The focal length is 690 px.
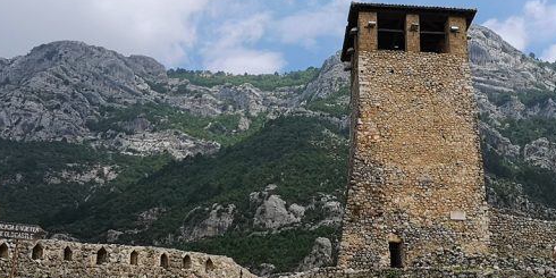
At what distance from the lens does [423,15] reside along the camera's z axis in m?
26.2

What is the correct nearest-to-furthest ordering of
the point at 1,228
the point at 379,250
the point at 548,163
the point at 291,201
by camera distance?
the point at 379,250
the point at 1,228
the point at 291,201
the point at 548,163

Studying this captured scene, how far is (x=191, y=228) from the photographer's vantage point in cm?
5059

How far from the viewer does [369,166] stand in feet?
76.9

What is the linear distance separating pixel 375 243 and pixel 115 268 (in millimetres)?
8446

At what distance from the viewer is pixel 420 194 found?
23.2 meters

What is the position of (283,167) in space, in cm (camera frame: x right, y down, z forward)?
(49, 238, 5853)

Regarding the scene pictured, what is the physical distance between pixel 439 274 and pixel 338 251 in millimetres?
5046

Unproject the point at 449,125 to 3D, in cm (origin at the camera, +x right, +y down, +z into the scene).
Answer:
(611, -49, 2402)

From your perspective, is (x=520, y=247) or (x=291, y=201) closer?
(x=520, y=247)

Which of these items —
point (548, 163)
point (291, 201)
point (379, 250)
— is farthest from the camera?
point (548, 163)

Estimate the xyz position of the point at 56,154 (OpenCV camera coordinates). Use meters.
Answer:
(-24.50, 1.70, 77.78)

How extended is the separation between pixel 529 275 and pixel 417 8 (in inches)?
470

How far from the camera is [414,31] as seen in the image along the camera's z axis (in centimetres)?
2560

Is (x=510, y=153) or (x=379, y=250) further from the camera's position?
(x=510, y=153)

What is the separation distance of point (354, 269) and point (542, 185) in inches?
1562

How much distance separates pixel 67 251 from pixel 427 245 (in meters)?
11.2

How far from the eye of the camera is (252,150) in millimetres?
67663

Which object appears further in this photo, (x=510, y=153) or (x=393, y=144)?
(x=510, y=153)

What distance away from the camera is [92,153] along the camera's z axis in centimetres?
7991

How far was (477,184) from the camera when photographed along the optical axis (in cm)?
2334

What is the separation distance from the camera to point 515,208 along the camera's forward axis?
48.0m

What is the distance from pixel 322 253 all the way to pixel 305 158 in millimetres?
21918
